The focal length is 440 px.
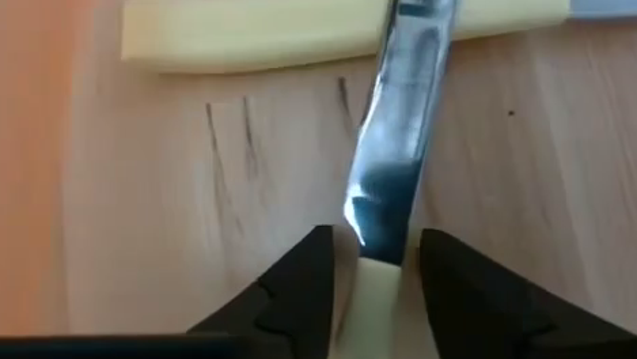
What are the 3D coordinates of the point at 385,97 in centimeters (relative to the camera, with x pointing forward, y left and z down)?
(9.3, -1.4, -1.8)

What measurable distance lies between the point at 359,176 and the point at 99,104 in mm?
67

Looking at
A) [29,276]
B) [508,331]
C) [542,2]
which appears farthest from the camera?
[29,276]

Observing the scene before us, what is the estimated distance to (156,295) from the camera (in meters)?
0.10

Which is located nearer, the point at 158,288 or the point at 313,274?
the point at 313,274

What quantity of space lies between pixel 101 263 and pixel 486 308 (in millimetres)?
87

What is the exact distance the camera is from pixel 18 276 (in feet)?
0.37

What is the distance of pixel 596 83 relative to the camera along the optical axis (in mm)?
97

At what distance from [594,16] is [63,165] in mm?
131

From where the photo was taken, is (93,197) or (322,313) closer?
(322,313)

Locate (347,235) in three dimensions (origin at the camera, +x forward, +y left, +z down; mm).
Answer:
(99, -6, 13)

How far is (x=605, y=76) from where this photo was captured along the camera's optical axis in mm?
97

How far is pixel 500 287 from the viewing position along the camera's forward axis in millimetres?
72

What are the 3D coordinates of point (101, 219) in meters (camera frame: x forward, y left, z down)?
(0.108, 0.052, 0.010)

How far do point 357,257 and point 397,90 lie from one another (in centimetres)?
3.7

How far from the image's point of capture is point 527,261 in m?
0.10

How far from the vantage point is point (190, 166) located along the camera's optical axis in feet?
0.35

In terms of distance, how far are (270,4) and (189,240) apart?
0.06 meters

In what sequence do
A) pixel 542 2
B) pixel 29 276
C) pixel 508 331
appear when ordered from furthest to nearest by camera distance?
1. pixel 29 276
2. pixel 542 2
3. pixel 508 331

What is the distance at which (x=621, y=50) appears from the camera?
97 mm

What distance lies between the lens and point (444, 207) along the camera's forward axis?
0.10m

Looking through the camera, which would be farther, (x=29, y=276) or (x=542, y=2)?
(x=29, y=276)
